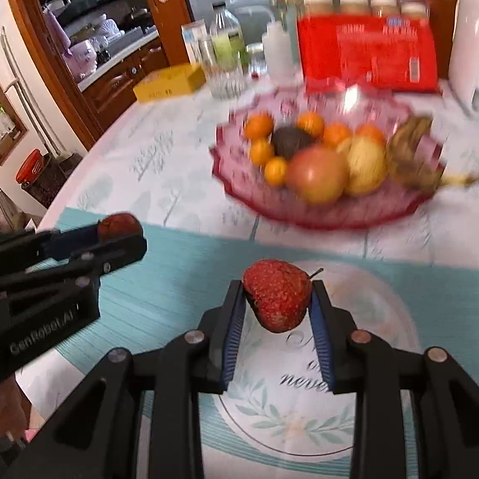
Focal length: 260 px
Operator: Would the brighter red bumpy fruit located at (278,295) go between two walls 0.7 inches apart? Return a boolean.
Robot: False
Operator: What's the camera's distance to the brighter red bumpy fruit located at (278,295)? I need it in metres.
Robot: Looks like 0.102 metres.
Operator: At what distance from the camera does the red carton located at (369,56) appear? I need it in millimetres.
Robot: Somewhere near 380 millimetres.
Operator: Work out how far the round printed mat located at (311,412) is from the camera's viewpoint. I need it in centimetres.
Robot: Depth: 18.3 centimetres.
